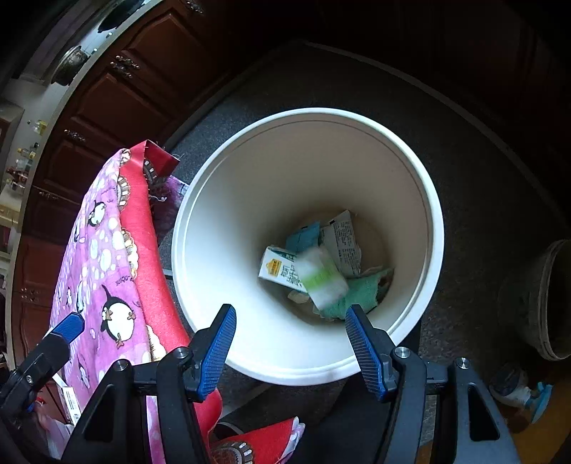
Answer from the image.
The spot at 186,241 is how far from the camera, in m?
0.236 meters.
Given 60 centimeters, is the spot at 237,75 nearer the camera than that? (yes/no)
No.
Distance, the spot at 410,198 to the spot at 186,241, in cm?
23.8 centimeters.
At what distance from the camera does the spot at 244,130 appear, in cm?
22.3 centimeters.
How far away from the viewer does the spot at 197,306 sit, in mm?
211 millimeters.
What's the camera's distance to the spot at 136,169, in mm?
258 millimeters.
